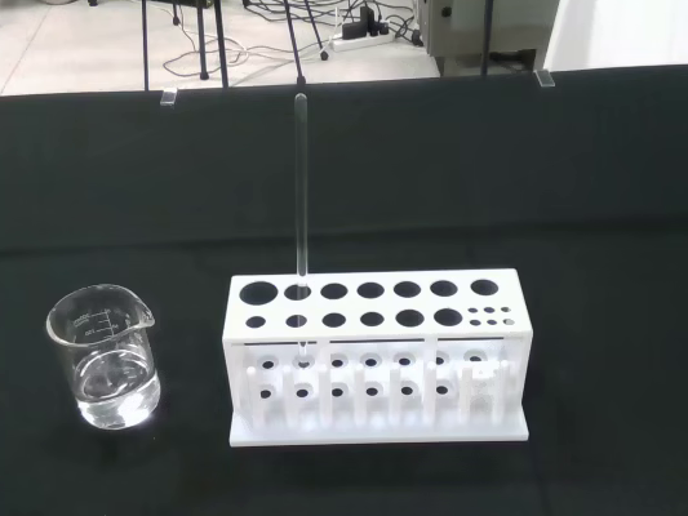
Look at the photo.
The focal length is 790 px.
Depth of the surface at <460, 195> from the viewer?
approximately 86 cm
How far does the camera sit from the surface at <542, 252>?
approximately 78 cm
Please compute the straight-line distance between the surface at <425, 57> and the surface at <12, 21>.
approximately 161 cm
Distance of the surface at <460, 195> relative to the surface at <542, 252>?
approximately 12 cm
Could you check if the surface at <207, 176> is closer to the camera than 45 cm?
no
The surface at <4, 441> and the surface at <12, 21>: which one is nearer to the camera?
the surface at <4, 441>
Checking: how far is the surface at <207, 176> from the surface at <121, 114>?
approximately 20 cm
